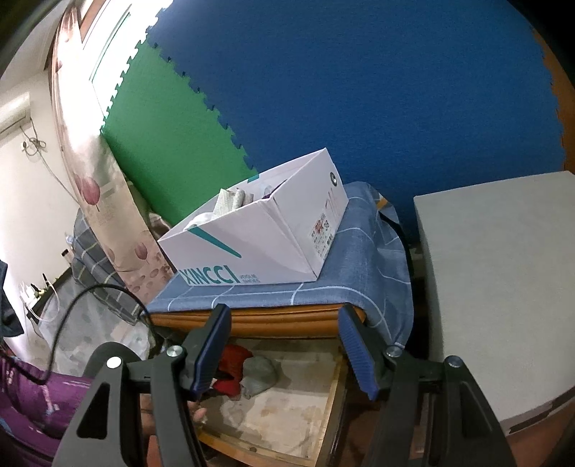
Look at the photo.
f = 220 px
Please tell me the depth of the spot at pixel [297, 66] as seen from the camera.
0.382 meters

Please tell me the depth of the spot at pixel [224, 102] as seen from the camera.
0.500 meters

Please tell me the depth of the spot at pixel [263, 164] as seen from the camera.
0.595 meters

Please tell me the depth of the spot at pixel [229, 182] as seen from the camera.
0.675 meters

